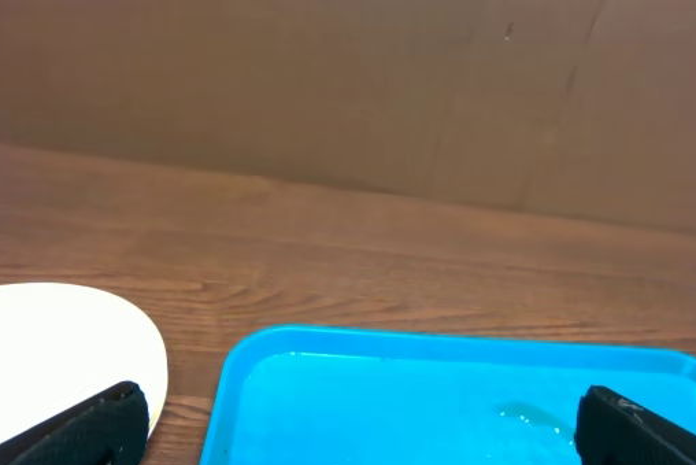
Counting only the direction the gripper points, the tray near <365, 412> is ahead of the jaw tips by 14.5 cm.
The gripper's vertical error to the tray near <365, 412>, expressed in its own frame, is 15.4 cm down.
